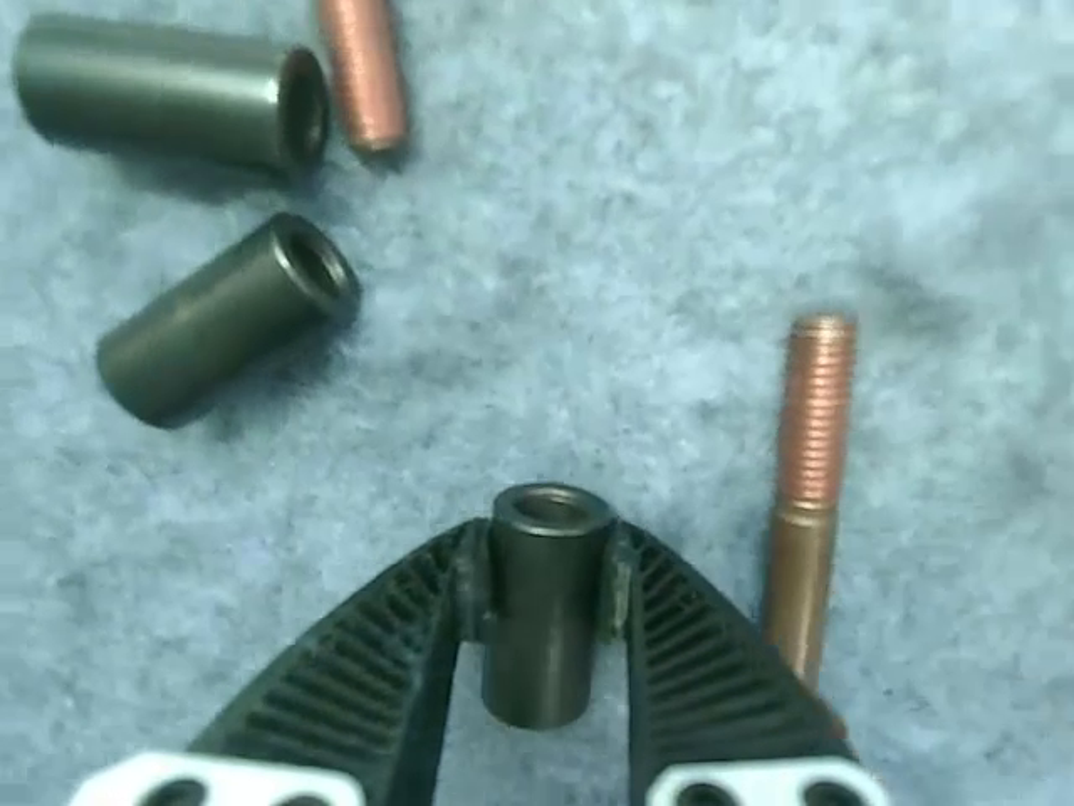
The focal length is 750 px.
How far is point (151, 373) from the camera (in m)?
0.105
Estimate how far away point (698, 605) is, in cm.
10.3
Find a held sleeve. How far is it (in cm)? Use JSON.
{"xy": [542, 630], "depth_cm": 11.2}
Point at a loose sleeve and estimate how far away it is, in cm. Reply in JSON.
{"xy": [225, 321], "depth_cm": 10.2}
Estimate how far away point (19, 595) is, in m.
0.136
